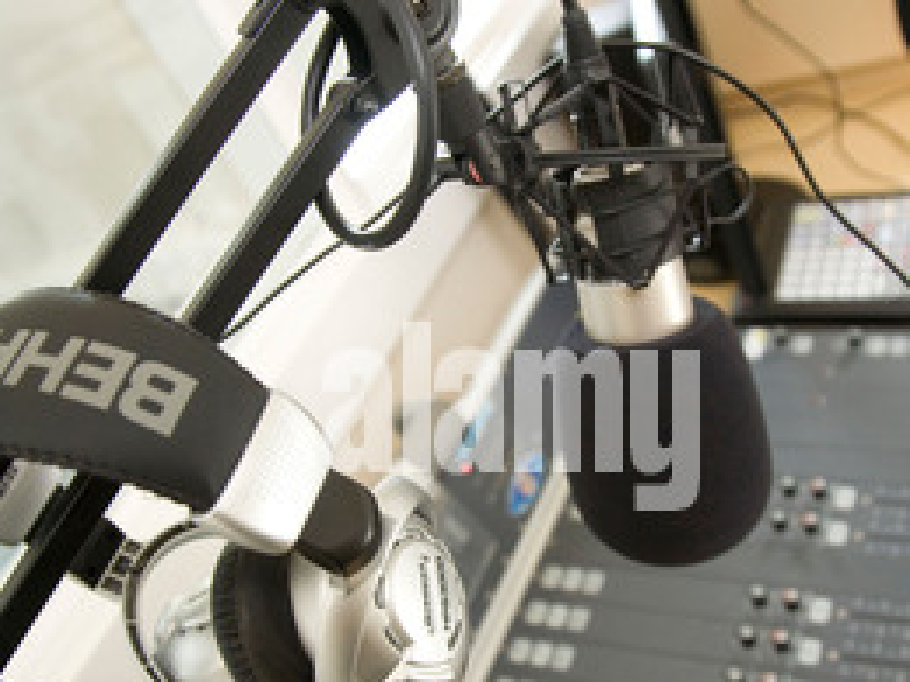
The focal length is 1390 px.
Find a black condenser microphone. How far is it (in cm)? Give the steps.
Position in the image: (656, 386)
Opposite edges: (617, 169), (687, 564)
Size in the image = √((687 - 617)² + (564 - 169)²) = 401 px
Actual size ≈ 17.1 cm
Depth = focal length × actual size / size in the image = 1390 × 17.1 / 401 = 59.3 cm
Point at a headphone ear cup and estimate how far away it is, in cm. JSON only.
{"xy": [278, 655], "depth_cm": 53.0}
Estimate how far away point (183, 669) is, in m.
0.566
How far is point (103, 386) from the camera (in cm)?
44.7
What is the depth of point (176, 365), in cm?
45.6
